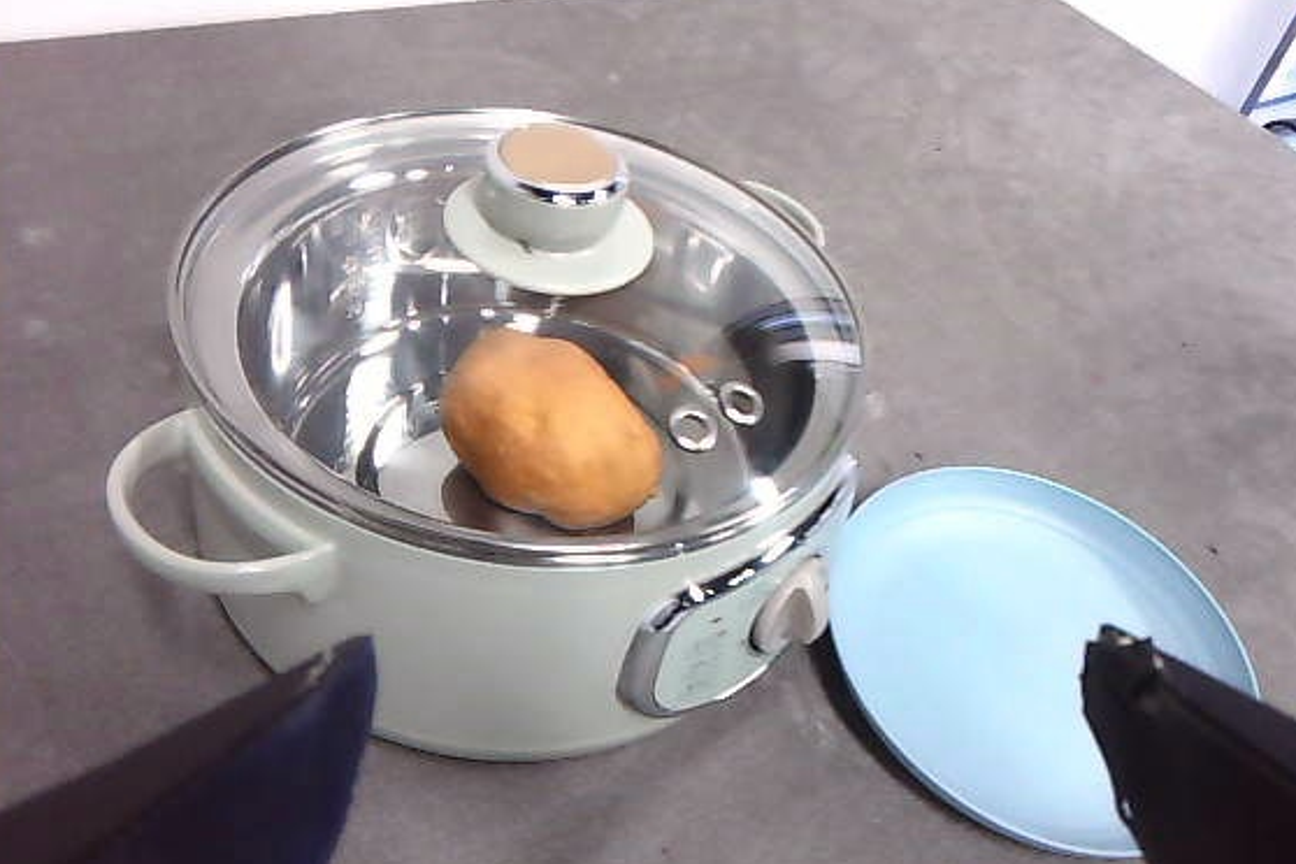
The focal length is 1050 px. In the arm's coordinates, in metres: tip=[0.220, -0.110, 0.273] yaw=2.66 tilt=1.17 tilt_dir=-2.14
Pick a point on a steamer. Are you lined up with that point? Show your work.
Steamer: pixel (486, 565)
Going straight down, the gripper lands: below the picture
Offset right in the picture: about -0.046 m
Offset up in the picture: about 0.118 m
Picture right, in the arm's axes = (cos(yaw), sin(yaw)) = (cos(2.66), sin(2.66)) = (-0.886, 0.463)
Picture up, in the arm's axes = (-sin(yaw), cos(yaw)) = (-0.463, -0.886)
Move = offset right * picture right + offset up * picture up = -0.046 * (-0.886, 0.463) + 0.118 * (-0.463, -0.886) = (-0.014, -0.126) m
Goal = tip + move = (0.220, -0.110) + (-0.014, -0.126) = (0.206, -0.236) m
Distance to move = sqrt((-0.014)^2 + (-0.126)^2) = 0.127 m
Lined up (within 0.02 m)? 0.127 >= 0.02, so no
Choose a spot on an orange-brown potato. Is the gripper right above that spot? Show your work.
Orange-brown potato: pixel (551, 428)
Going straight down, the gripper lands: below the picture
Offset right in the picture: about -0.036 m
Offset up in the picture: about 0.202 m
Picture right, in the arm's axes = (cos(yaw), sin(yaw)) = (cos(2.66), sin(2.66)) = (-0.886, 0.463)
Picture up, in the arm's axes = (-sin(yaw), cos(yaw)) = (-0.463, -0.886)
Move = offset right * picture right + offset up * picture up = -0.036 * (-0.886, 0.463) + 0.202 * (-0.463, -0.886) = (-0.062, -0.196) m
Goal = tip + move = (0.220, -0.110) + (-0.062, -0.196) = (0.158, -0.306) m
Distance to move = sqrt((-0.062)^2 + (-0.196)^2) = 0.206 m
Lined up (within 0.02 m)? 0.206 >= 0.02, so no
